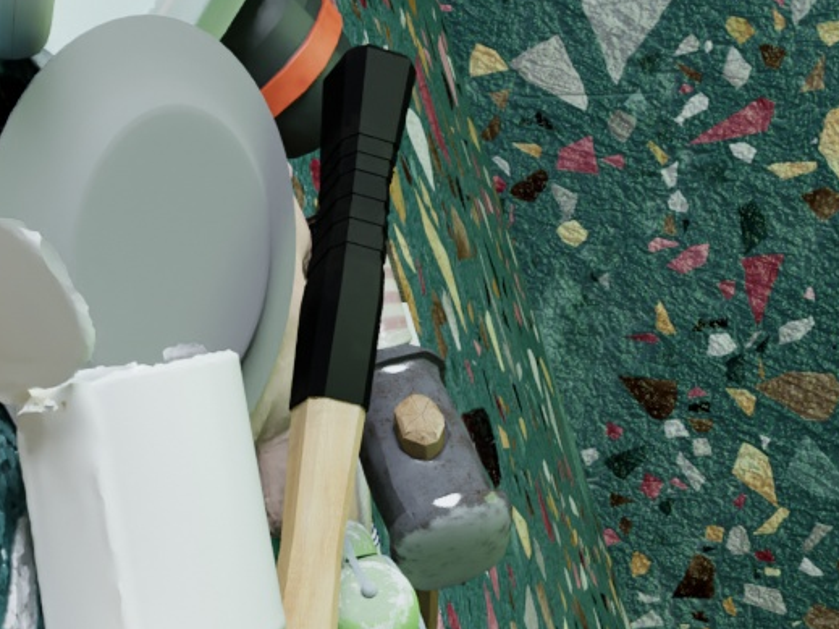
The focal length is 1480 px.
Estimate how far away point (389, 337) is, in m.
0.81
